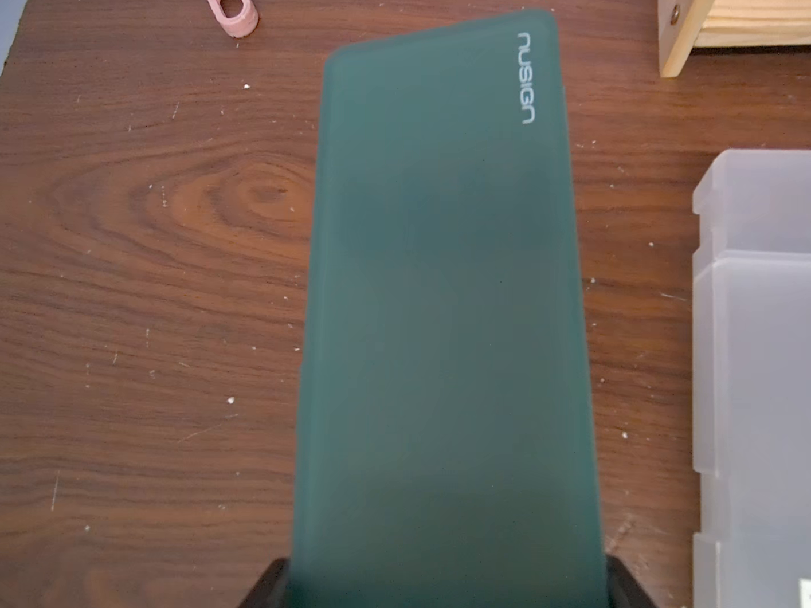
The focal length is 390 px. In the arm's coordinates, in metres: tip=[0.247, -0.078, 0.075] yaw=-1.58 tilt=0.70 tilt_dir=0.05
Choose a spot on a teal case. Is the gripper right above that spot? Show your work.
Teal case: at (490, 337)
Going straight down, the gripper lands at: (466, 511)
Error right in the image ≈ 0.009 m
Error up in the image ≈ 0.048 m
Image right, in the arm's axes = (cos(yaw), sin(yaw)) = (cos(-1.58), sin(-1.58)) = (-0.009, -1.000)
Image up, in the arm's axes = (-sin(yaw), cos(yaw)) = (1.000, -0.009)
Move = error right × image right + error up × image up = 0.009 × (-0.009, -1.000) + 0.048 × (1.000, -0.009) = (0.048, -0.009) m
Goal = tip + move = (0.247, -0.078) + (0.048, -0.009) = (0.295, -0.087) m
Distance to move = √(0.048² + (-0.009)²) = 0.049 m
Lined up (within 0.02 m)? 0.049 ≥ 0.02, so no
